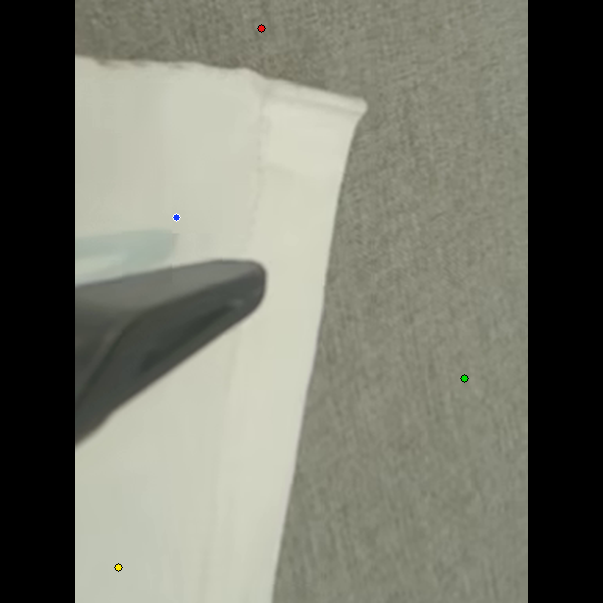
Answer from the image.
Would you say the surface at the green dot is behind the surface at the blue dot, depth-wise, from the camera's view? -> yes
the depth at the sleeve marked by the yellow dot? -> roughly 133 mm
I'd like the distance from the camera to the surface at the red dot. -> roughly 125 mm
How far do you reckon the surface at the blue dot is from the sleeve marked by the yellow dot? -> roughly 55 mm
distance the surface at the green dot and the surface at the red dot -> roughly 91 mm
